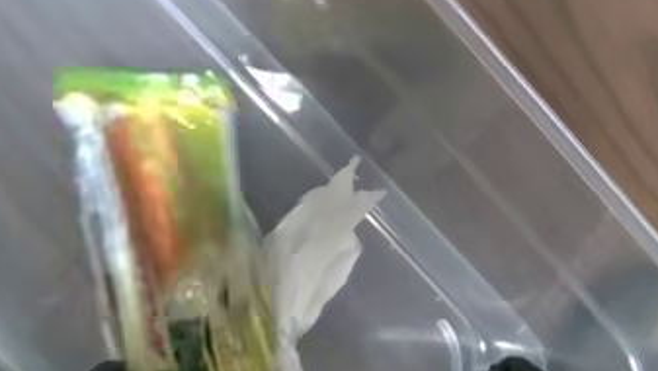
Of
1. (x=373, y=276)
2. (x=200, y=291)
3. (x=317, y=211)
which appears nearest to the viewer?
(x=200, y=291)

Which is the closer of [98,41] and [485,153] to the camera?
[485,153]

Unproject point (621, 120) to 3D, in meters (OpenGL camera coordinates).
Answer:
(0.129, 0.029, -0.284)

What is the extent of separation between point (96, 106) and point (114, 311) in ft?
0.187

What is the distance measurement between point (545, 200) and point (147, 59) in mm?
134

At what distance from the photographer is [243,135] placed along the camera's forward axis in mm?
219

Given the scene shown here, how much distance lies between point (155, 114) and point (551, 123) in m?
0.104

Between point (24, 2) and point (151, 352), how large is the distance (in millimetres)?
123

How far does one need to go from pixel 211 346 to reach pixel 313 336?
0.188ft

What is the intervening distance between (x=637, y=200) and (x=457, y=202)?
122 mm

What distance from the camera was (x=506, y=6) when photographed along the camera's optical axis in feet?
0.891

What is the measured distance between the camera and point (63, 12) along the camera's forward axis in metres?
0.206

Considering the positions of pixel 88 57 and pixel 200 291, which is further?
pixel 88 57

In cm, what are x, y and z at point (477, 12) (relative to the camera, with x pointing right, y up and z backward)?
(6.2, 7.2, -26.6)

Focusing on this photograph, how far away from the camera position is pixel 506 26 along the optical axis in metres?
0.270

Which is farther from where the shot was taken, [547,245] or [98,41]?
[98,41]

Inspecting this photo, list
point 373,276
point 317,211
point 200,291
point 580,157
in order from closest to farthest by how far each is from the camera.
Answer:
point 580,157
point 200,291
point 317,211
point 373,276

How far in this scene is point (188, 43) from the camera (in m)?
0.218

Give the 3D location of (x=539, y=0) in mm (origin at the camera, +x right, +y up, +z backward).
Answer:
(92, 81, -279)

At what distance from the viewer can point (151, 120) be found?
6.92 inches

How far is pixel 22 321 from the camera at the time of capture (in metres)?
0.185

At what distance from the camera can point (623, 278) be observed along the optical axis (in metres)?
0.158

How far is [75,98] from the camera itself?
17.8 centimetres
